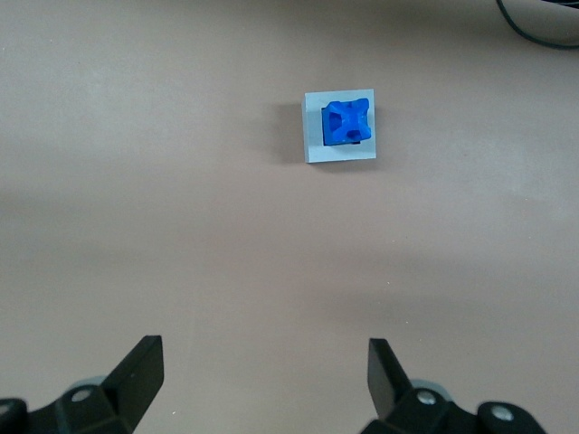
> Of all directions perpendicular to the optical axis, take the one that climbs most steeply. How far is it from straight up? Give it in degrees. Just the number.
82
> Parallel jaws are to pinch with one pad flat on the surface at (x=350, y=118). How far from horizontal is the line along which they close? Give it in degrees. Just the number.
81
